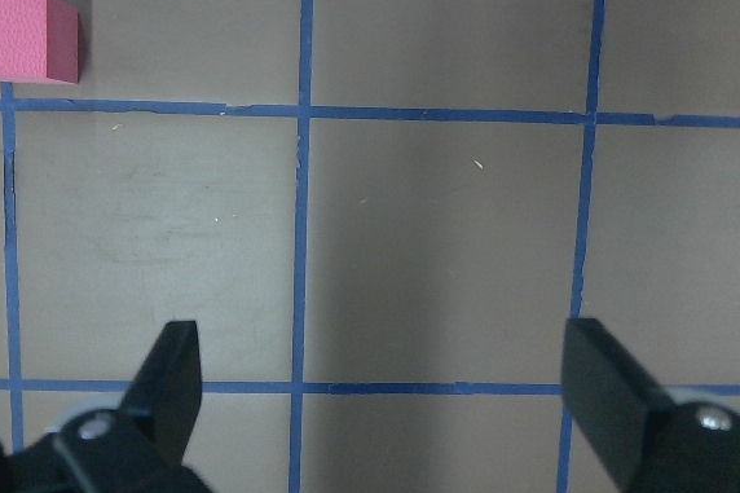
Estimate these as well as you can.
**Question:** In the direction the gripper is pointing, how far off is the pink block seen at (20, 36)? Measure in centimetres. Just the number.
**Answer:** 28.5

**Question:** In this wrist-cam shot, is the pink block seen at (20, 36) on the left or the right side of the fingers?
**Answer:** left

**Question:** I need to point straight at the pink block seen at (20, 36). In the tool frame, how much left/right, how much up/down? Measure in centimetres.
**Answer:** left: 24.1, up: 8.5

